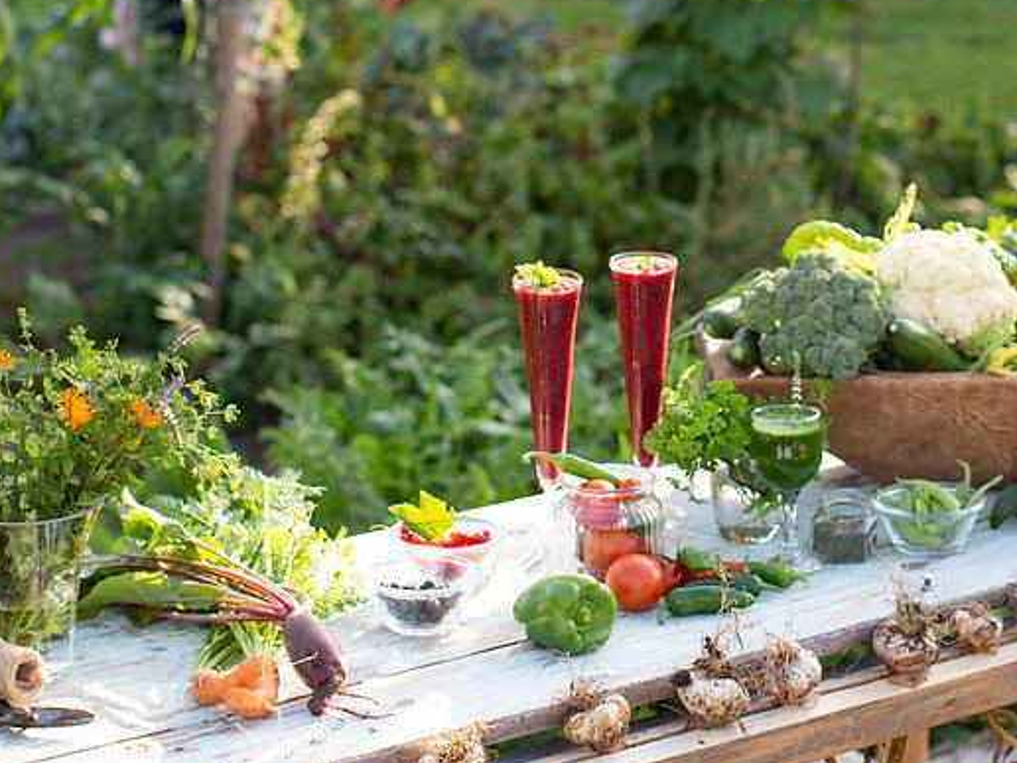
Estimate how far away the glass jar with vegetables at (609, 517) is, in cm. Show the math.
Endpoints: (601, 465), (601, 579)
Real size ~ 12.0 cm
Apparent size = 579 - 465 = 114 px
Focal length ~ 1990 px
Distance = focal length * real size / apparent size = 1990 * 12.0 / 114 = 209.5 cm
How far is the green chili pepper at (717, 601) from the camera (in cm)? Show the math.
Endpoints: (664, 601), (759, 594)
Real size ~ 9.7 cm
Apparent size = sqrt((759 - 664)**2 + (601 - 594)**2) = 95 px
Distance = focal length * real size / apparent size = 1990 * 9.7 / 95 = 203.2 cm
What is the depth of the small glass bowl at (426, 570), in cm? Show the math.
Endpoints: (372, 566), (494, 566)
Real size ~ 12.3 cm
Apparent size = 494 - 372 = 122 px
Distance = focal length * real size / apparent size = 1990 * 12.3 / 122 = 200.6 cm
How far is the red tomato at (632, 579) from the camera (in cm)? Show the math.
Endpoints: (603, 581), (668, 581)
Real size ~ 6.7 cm
Apparent size = 668 - 603 = 65 px
Distance = focal length * real size / apparent size = 1990 * 6.7 / 65 = 205.1 cm
